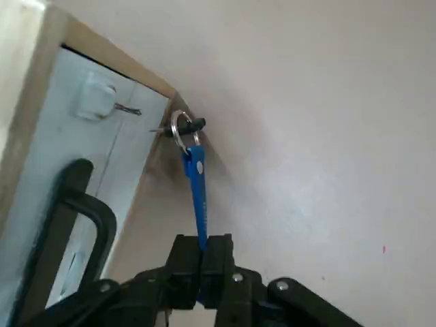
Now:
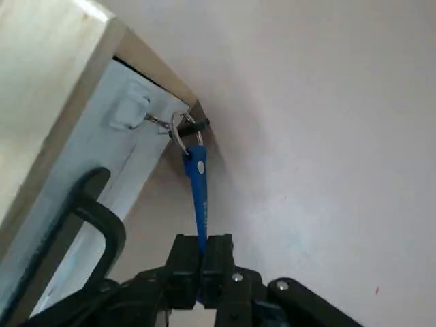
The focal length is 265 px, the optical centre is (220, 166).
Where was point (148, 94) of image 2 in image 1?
[111, 83]
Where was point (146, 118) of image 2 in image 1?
[117, 107]
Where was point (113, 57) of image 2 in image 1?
[61, 45]
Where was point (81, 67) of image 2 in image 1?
[29, 56]
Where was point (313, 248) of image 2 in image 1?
[315, 218]
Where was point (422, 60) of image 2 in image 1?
[389, 14]
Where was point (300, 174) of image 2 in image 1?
[288, 147]
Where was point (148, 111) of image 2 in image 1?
[117, 100]
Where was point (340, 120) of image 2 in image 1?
[319, 87]
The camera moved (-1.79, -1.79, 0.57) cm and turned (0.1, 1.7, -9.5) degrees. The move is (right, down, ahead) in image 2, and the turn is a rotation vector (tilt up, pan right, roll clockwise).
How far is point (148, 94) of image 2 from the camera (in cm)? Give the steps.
Match in image 1: (111, 83)
Lens distortion: small
Corrected for the turn = (111, 83) rotated by (-0.1, -1.7, 9.5) degrees = (117, 65)
Disparity in x = 117 − 148 = -31 px
Pixels from centre = 117 − 220 = -103 px
Depth = (focal length × move right − pixels from centre × move ahead) ÷ disparity = (265 × (-1.79) − (-103) × 0.57) ÷ (-31) = (-474.35 − (-58.71)) ÷ (-31) = -415.64 ÷ (-31) = 13.4 cm
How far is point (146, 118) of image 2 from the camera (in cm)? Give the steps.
Match in image 1: (117, 107)
Lens distortion: small
Corrected for the turn = (117, 107) rotated by (-0.1, -1.7, 9.5) degrees = (119, 90)
Disparity in y = 90 − 118 = -28 px
Pixels from centre = 90 − 166 = -76 px
Depth = (focal length × move down − pixels from centre × move ahead) ÷ disparity = (265 × (-1.79) − (-76) × 0.57) ÷ (-28) = (-474.35 − (-43.32)) ÷ (-28) = -431.03 ÷ (-28) = 15.4 cm
